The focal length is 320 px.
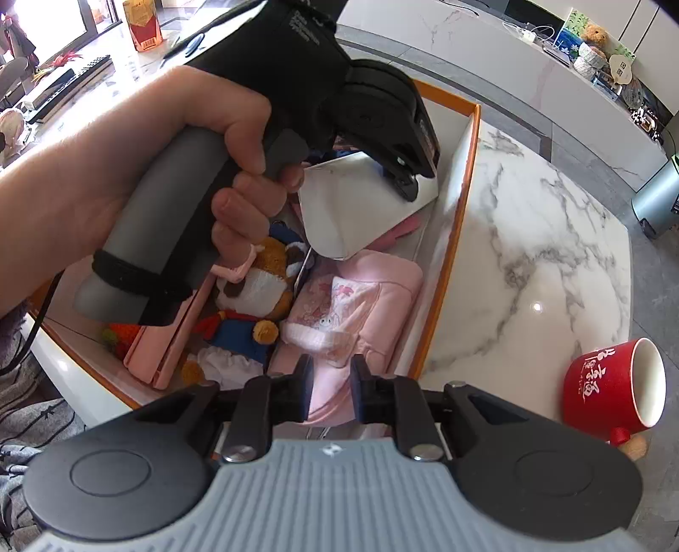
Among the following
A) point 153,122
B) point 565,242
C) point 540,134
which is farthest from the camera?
point 540,134

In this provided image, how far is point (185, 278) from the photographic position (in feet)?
0.418

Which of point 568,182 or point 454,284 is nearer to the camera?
point 454,284

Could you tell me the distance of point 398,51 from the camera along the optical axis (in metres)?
1.157

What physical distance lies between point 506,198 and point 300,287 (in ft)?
0.887

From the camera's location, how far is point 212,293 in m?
0.206

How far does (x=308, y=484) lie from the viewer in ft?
0.158

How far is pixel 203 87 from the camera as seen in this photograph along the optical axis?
9.8 cm

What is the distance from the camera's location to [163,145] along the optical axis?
0.109 meters

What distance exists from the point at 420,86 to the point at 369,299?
0.600 feet

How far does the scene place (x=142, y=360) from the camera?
179 millimetres

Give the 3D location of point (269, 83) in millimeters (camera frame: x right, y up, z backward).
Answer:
(-26, 83, -110)

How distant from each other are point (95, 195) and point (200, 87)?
0.203 feet

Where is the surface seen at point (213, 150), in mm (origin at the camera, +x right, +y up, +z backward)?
(-49, 56, -116)

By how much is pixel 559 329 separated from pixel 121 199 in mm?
366

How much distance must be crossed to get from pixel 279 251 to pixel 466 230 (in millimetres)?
194

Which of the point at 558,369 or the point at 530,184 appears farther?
the point at 530,184

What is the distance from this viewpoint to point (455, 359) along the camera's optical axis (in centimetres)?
24.8

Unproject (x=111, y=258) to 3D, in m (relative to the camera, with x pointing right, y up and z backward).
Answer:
(-0.086, 0.011, -0.102)

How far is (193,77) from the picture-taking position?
0.311 feet

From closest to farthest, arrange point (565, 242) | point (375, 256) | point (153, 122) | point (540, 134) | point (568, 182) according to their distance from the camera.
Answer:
point (153, 122), point (375, 256), point (565, 242), point (568, 182), point (540, 134)

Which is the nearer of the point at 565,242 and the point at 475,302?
the point at 475,302

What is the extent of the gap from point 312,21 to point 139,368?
0.711ft
